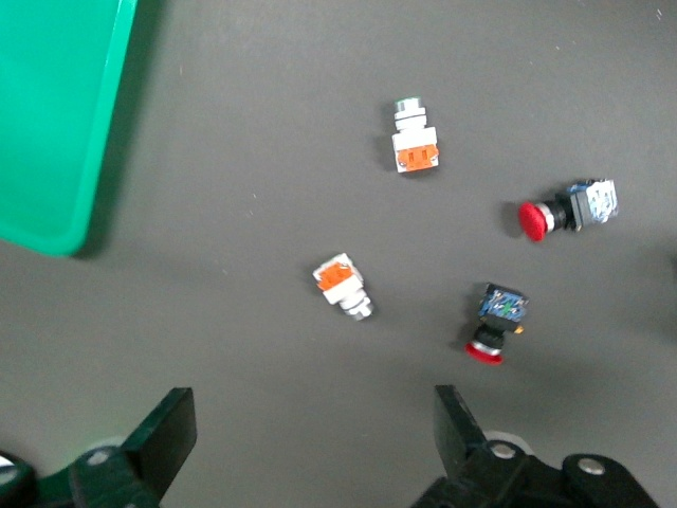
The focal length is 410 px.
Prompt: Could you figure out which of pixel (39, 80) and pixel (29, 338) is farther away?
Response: pixel (29, 338)

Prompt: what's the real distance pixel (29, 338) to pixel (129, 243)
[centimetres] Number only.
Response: 17

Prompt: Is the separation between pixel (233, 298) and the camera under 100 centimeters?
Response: Yes.

